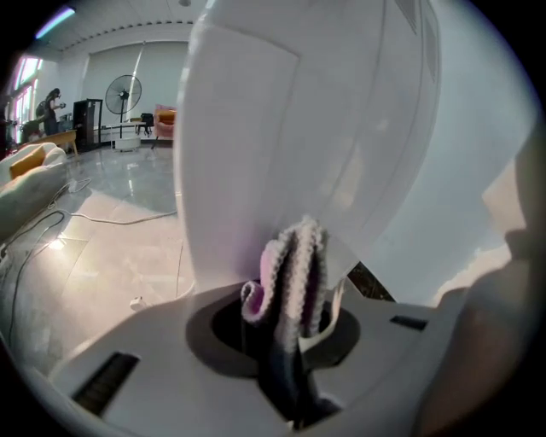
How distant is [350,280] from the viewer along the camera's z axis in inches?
17.78

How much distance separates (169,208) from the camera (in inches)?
21.22

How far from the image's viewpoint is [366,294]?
383mm

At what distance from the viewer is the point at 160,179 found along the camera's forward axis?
0.759 m

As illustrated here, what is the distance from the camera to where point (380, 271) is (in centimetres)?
35.8

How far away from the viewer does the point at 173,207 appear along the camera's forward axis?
1.820 feet

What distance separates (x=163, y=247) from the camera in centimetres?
37.1

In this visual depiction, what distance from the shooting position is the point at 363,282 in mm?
406

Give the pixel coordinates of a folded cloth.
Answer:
(293, 274)
